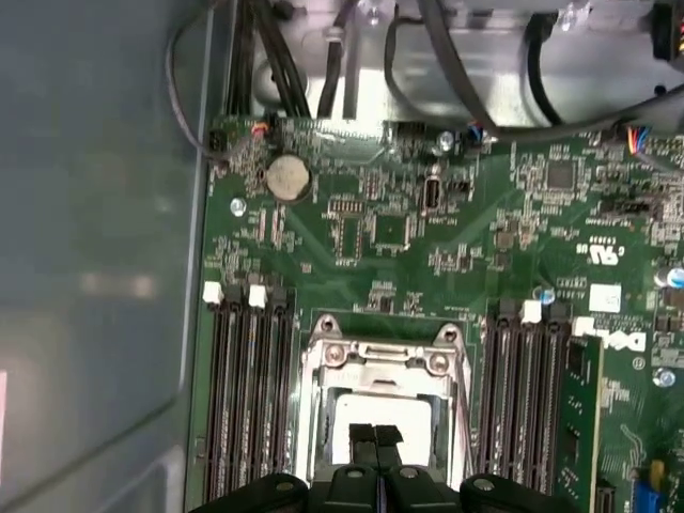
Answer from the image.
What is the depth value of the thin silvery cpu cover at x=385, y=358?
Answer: It's 18.8cm away.
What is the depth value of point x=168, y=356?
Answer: It's 18.2cm away.
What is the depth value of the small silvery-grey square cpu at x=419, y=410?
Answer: It's 18.4cm away.
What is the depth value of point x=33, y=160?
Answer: It's 10.6cm away.
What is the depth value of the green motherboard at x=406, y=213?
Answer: It's 19.4cm away.
